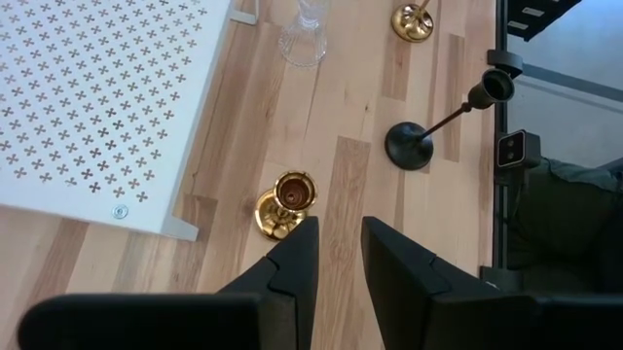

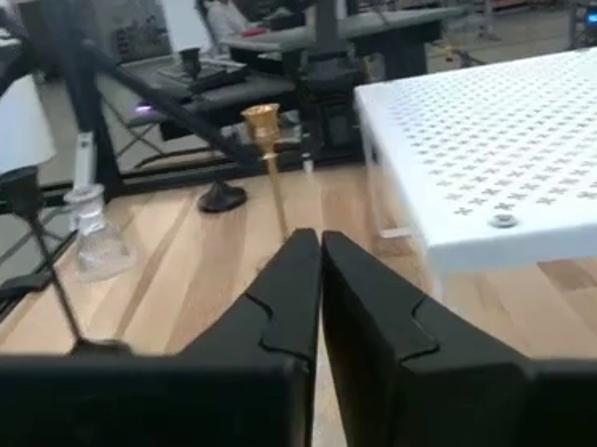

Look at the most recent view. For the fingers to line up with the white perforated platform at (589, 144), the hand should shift 14.6 centimeters right.
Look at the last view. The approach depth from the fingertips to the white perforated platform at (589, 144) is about 14.6 centimeters.
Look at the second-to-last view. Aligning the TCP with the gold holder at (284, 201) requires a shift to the left.
